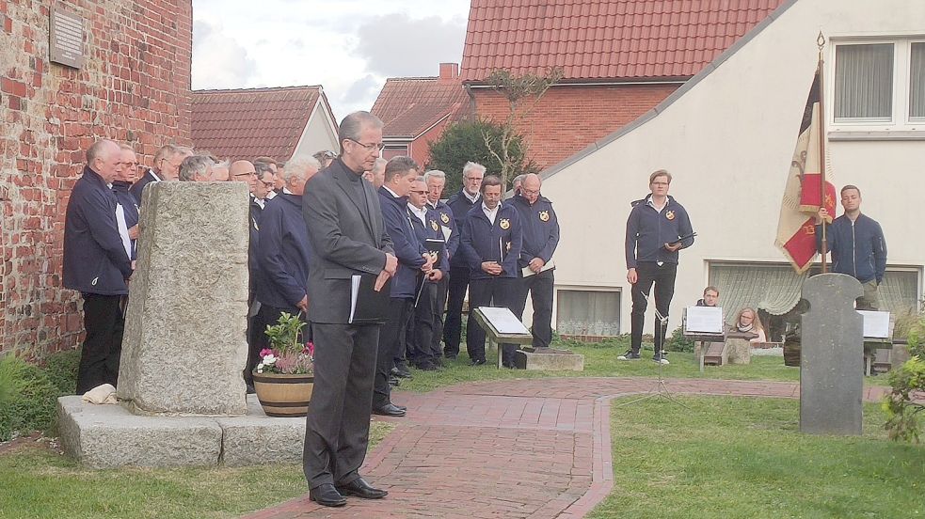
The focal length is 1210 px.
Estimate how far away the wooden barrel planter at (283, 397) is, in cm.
795.3
